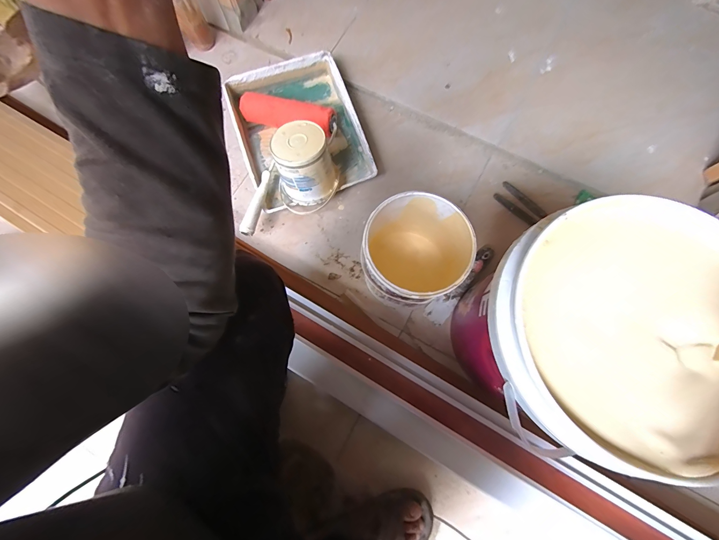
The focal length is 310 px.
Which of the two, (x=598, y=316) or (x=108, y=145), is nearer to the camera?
(x=108, y=145)

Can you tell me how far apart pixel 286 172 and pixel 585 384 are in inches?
21.93

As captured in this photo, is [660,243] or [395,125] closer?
[660,243]

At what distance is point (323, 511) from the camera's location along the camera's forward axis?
551 millimetres

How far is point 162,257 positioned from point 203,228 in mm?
32

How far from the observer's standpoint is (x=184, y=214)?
20.2cm

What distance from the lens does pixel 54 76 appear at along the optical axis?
0.475ft

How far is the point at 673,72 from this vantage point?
2.474 feet

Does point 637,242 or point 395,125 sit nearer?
point 637,242

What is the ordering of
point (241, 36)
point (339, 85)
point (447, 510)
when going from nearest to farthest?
point (447, 510), point (339, 85), point (241, 36)

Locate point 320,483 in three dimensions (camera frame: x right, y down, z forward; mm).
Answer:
(-71, 392, 563)

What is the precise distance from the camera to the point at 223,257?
23.3 centimetres

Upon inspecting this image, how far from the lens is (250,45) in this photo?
83.8 centimetres

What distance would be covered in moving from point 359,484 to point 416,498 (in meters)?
0.10

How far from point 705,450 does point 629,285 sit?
168mm

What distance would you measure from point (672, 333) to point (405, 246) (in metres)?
0.43

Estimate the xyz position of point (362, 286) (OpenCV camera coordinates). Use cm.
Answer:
(0.6, 3.7, 65.8)

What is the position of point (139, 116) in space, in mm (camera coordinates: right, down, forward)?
(-117, -81, 163)

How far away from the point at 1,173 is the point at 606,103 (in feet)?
4.79

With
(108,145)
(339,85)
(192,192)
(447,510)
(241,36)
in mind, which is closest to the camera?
(108,145)

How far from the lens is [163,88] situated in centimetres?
16.2

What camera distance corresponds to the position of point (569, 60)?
0.78 meters

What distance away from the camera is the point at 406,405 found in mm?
539
